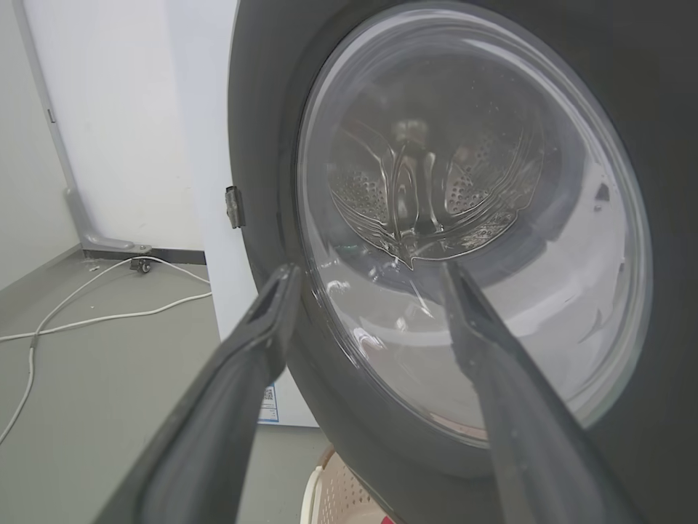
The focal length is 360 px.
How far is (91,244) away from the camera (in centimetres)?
116.8

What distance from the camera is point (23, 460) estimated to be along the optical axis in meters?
0.628

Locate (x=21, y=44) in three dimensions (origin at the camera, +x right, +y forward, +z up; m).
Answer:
(-0.827, 0.890, 0.547)

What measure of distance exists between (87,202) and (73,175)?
0.281 feet

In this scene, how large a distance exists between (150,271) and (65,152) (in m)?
0.416

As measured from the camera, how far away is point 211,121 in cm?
39.9

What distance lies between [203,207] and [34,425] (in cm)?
60.5

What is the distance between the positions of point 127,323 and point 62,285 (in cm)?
32.6

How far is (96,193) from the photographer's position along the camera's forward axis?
111.2 centimetres

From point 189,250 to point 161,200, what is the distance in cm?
17.8

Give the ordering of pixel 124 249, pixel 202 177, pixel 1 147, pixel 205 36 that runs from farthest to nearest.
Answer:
pixel 124 249, pixel 1 147, pixel 202 177, pixel 205 36

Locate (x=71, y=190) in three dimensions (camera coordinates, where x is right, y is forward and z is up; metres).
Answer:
(-0.830, 1.098, 0.215)

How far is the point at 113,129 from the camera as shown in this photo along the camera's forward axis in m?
1.007

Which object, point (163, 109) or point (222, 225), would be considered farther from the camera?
point (163, 109)

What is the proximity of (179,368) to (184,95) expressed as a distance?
62.4cm

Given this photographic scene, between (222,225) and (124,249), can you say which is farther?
(124,249)

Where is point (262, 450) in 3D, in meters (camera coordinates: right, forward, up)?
(-0.150, 0.633, -0.326)

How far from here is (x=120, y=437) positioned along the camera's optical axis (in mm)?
669

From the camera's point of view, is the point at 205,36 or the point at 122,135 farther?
the point at 122,135

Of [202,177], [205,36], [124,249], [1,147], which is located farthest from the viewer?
[124,249]

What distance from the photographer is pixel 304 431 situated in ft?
2.162

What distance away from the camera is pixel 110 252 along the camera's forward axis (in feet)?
3.871

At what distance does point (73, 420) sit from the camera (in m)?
0.703
